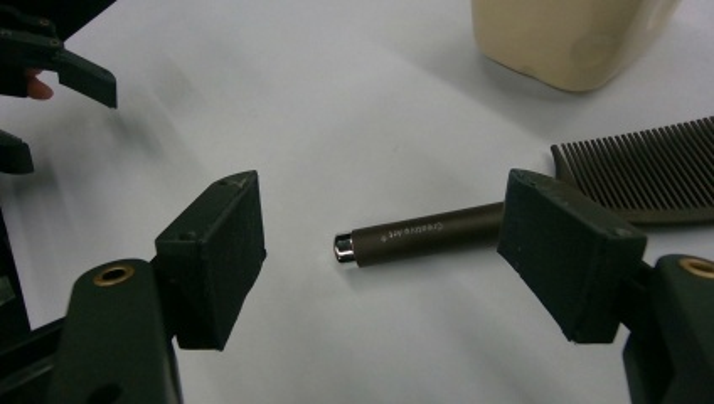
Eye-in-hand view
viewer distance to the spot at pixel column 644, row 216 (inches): 6.0
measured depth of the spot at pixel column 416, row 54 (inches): 9.5
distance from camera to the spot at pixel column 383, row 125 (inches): 8.8
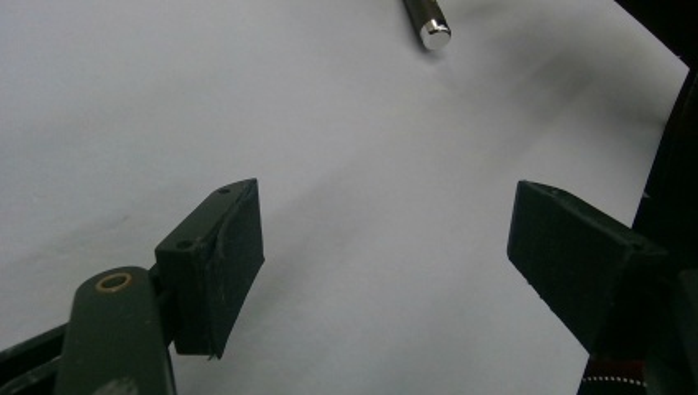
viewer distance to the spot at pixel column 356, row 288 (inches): 5.9
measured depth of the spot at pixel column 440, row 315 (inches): 6.3
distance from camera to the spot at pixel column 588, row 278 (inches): 3.0
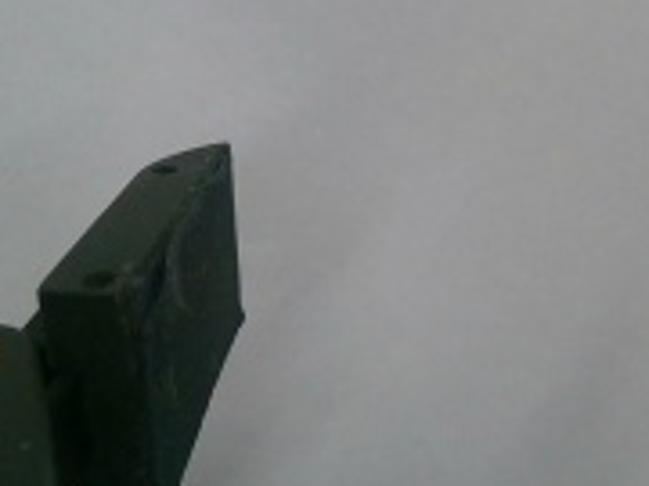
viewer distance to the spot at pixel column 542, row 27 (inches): 8.6
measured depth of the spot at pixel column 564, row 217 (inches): 7.7
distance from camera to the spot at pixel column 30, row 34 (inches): 6.7
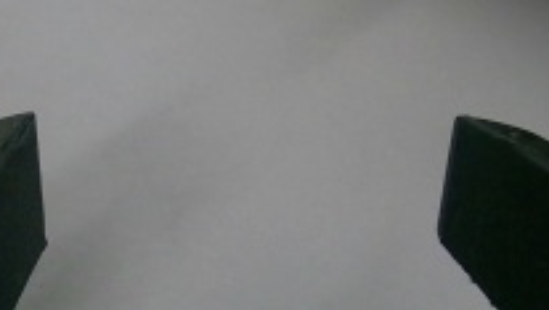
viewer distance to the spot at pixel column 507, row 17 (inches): 11.2
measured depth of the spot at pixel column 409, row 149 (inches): 8.3
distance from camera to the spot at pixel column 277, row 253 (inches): 6.5
